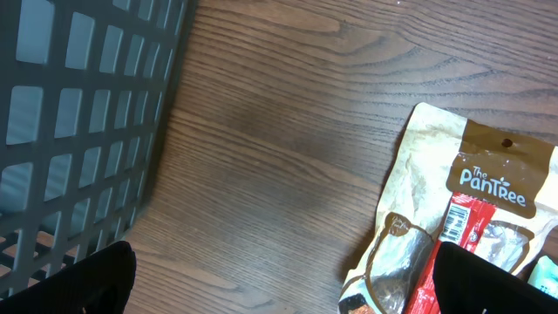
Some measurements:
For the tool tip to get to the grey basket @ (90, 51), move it 9.3 cm to the left, 5.8 cm up and 7.7 cm forward.
